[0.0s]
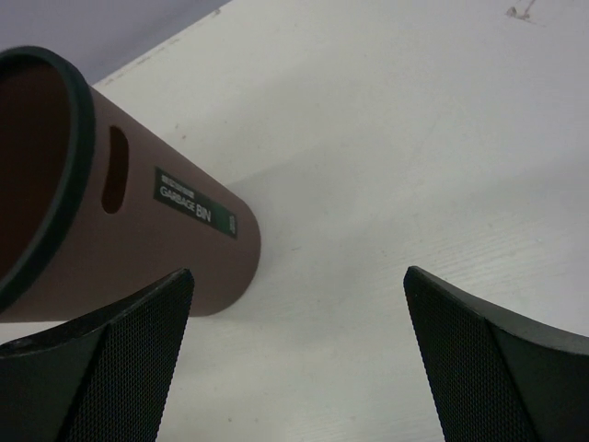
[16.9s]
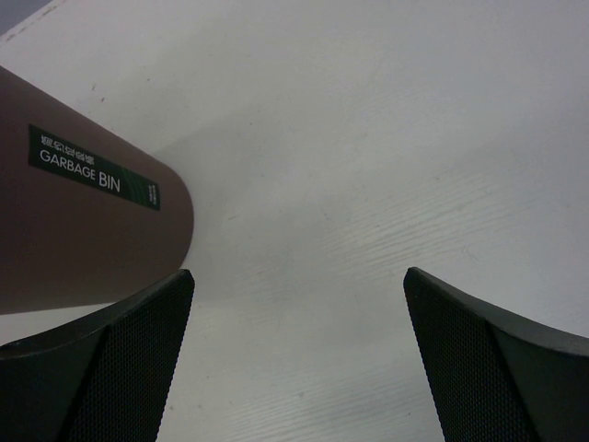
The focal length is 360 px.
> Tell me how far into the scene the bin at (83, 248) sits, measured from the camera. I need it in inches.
Approximately 9.7 inches
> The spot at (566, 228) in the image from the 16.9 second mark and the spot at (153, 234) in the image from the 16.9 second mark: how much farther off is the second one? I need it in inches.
Approximately 1.7 inches
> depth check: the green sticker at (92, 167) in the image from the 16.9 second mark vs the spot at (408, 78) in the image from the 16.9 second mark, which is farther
The spot at (408, 78) in the image from the 16.9 second mark
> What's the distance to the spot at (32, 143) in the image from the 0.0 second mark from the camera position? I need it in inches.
Approximately 12.3 inches
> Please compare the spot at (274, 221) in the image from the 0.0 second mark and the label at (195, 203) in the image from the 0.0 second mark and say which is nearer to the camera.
The label at (195, 203) in the image from the 0.0 second mark
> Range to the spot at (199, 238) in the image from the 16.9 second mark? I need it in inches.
Approximately 14.6 inches
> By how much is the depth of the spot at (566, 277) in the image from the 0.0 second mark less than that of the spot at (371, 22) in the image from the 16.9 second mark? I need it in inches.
2.0 inches
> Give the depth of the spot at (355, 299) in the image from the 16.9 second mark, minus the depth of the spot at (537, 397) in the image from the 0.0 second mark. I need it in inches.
9.7 inches
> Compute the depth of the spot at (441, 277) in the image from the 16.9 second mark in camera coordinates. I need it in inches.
Approximately 11.5 inches
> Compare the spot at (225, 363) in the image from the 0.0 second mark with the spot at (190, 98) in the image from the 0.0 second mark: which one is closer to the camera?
The spot at (225, 363) in the image from the 0.0 second mark
